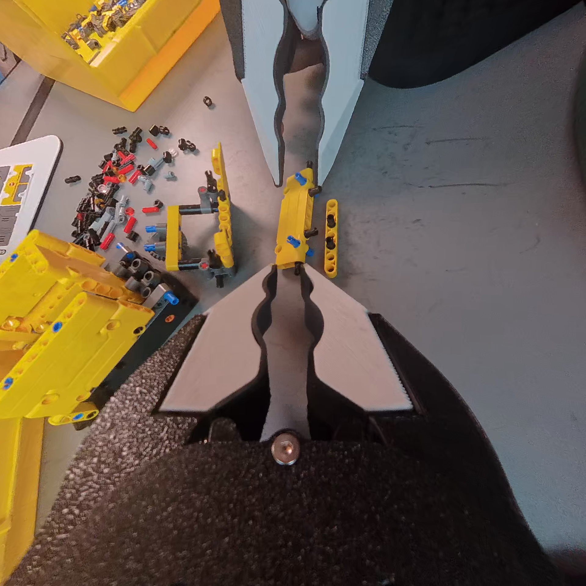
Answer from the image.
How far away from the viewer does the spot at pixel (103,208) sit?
24 centimeters

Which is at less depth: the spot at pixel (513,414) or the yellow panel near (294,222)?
The spot at pixel (513,414)

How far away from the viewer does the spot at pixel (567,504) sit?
11 centimeters

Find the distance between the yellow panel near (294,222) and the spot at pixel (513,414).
16 centimeters

